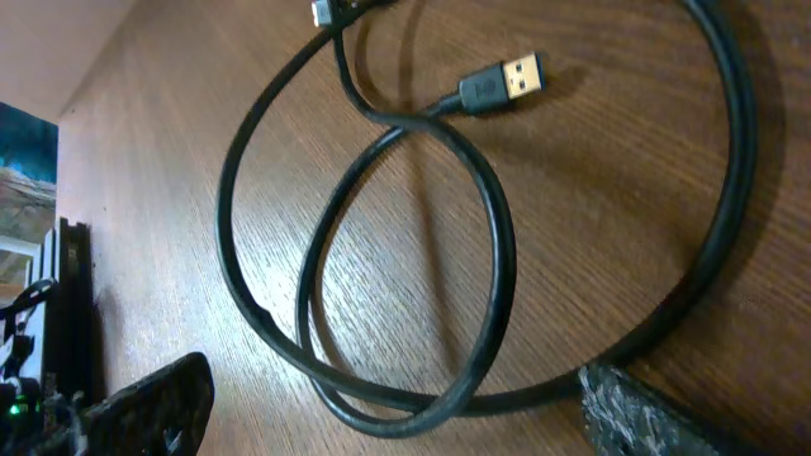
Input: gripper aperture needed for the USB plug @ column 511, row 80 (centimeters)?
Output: 1.5 cm
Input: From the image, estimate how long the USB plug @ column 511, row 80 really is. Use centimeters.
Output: 3.0 cm
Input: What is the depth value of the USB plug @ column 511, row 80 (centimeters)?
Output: 14.8 cm
